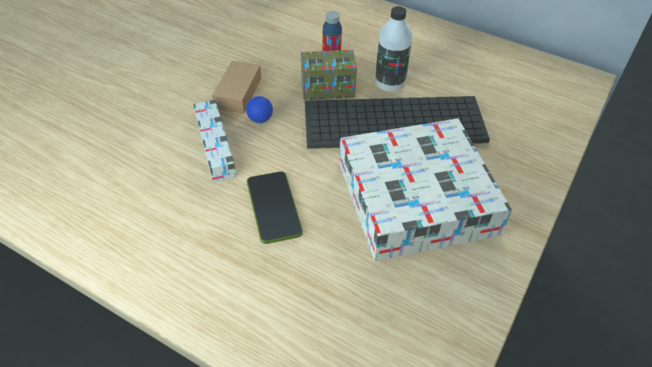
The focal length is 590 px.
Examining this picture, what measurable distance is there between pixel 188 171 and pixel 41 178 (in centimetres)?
26.7

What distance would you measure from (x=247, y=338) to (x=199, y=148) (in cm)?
41.7

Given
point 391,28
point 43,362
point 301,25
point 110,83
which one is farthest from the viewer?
point 43,362

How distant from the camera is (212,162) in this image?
1.062 metres

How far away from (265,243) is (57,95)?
59.5 cm

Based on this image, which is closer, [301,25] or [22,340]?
[301,25]

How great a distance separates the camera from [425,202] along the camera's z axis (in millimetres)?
965

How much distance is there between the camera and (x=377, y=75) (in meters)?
1.255

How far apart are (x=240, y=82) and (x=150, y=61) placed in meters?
0.248

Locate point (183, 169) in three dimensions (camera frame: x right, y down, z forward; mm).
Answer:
(-268, -27, 1102)

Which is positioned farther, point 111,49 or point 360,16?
point 360,16

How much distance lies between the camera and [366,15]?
4.761 ft

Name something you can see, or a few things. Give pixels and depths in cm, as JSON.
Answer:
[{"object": "bottle", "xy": [332, 32], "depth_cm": 128.0}, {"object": "ball", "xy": [259, 109], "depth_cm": 114.9}, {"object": "box", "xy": [237, 87], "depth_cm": 120.6}]

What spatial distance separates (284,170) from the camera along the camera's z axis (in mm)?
1104

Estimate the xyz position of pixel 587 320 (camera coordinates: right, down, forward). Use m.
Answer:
(0.765, 0.401, 1.719)

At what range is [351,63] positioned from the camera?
3.929ft

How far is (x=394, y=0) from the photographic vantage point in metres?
1.557

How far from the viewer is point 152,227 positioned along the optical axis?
39.82 inches
